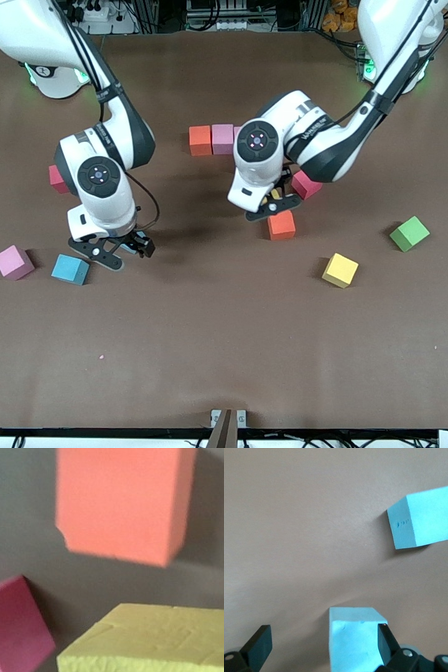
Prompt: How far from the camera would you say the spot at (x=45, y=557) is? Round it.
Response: about 29 cm

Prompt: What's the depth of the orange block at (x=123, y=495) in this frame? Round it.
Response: about 19 cm

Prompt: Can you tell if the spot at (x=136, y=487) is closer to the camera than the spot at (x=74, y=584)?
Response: yes

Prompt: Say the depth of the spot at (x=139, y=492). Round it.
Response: about 19 cm

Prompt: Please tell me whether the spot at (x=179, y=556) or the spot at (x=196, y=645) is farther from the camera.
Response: the spot at (x=179, y=556)

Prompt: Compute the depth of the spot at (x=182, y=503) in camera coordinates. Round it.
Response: about 22 cm

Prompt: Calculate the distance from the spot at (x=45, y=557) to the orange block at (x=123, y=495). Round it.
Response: about 11 cm

